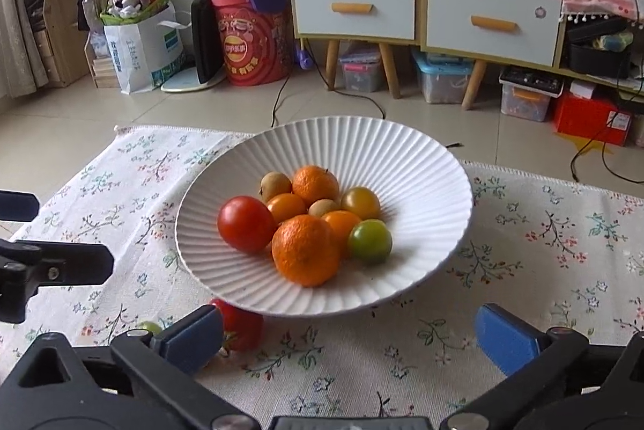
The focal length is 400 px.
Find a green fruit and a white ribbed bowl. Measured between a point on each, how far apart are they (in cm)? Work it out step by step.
Green fruit: at (369, 243), depth ≈ 23.7 cm
White ribbed bowl: at (420, 183), depth ≈ 29.8 cm
Gap across the image ≈ 5.8 cm
Depth gap = 29.8 - 23.7 = 6.1 cm
Total distance = √(gap across the image² + depth gap²) = √(5.8² + 6.1²) = 8.4 cm
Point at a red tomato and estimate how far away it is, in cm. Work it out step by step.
Pixel: (246, 224)
Opposite edges: (225, 203), (266, 244)
Span in the image = √((266 - 225)² + (244 - 203)²) = 58 px
Actual span ≈ 3.9 cm
Distance = focal length · actual span / span in the image = 400 · 3.9 / 58 = 26.9 cm
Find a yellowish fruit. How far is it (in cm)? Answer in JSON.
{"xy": [276, 183], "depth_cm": 29.9}
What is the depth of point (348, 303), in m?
0.208
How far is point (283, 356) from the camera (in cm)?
22.7
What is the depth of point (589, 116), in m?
0.964
